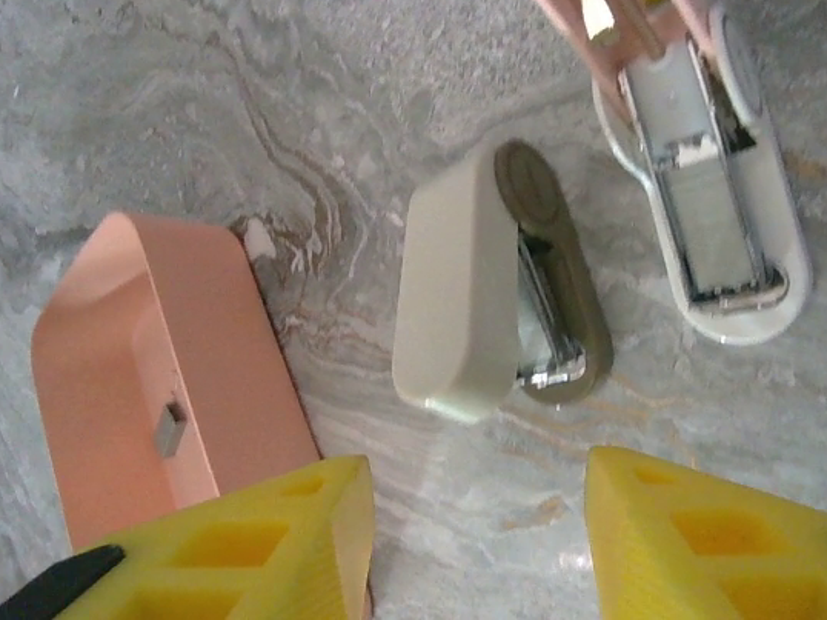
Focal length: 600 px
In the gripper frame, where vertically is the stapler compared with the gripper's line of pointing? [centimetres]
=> That's 3.3cm up, gripper frame.
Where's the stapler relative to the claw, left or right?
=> Right!
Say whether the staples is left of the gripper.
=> yes
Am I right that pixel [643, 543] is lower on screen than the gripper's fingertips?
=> Yes.
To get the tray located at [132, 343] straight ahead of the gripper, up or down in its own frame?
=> Shift down.
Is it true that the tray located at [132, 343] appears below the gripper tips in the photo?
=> No.
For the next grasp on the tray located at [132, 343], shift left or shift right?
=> Left, judging by the image.
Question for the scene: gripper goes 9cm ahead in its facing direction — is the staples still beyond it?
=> yes
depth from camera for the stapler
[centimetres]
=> 11.7cm, roughly.
